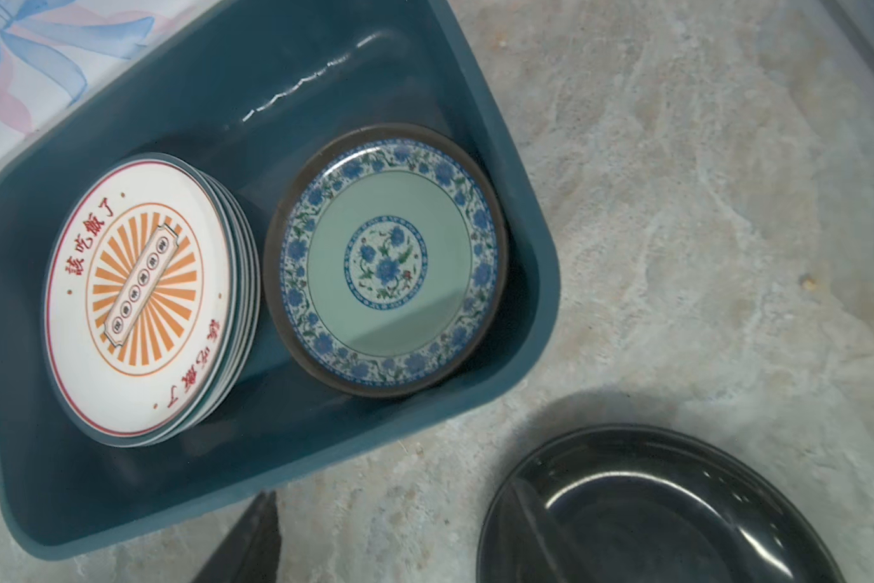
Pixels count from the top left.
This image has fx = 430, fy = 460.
the teal flowered plate at 385,262 lateral displacement from the fingertips ... 0.004m left
the black plate at 662,553 left or right of hand ... right
fingers-to-black plate at 662,553 vertical offset, tool frame ... 0.116m down
end effector to the teal flowered plate at 385,262 axial ... 0.175m
